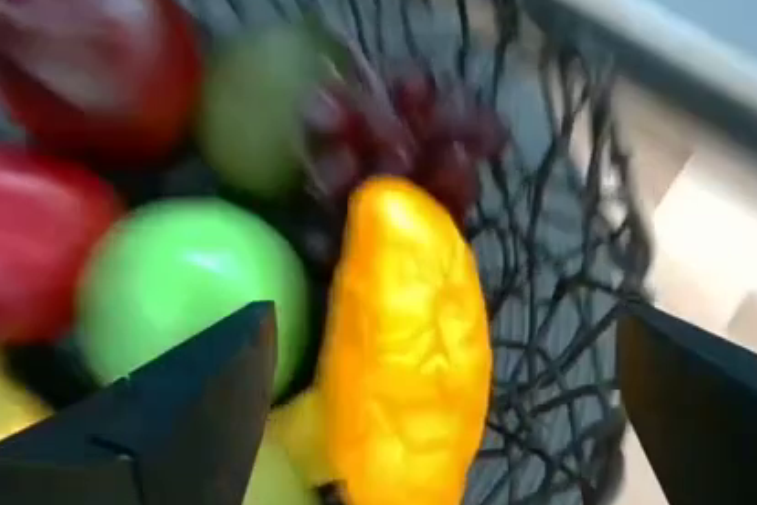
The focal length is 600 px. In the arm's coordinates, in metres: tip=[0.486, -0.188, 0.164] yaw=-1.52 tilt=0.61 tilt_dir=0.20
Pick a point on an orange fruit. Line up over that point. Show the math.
Orange fruit: pixel (405, 346)
Spot straight below the gripper: (464, 356)
Error right in the image ≈ -0.017 m
Error up in the image ≈ 0.003 m
Image right, in the arm's axes = (cos(yaw), sin(yaw)) = (cos(-1.52), sin(-1.52)) = (0.051, -0.999)
Image up, in the arm's axes = (-sin(yaw), cos(yaw)) = (0.999, 0.051)
Move = error right × image right + error up × image up = -0.017 × (0.051, -0.999) + 0.003 × (0.999, 0.051) = (0.002, 0.017) m
New position = tip + move = (0.486, -0.188) + (0.002, 0.017) = (0.488, -0.171) m
Distance to move = √(0.002² + 0.017²) = 0.017 m
Already lined up (within 0.02 m)? 0.017 < 0.02, so yes
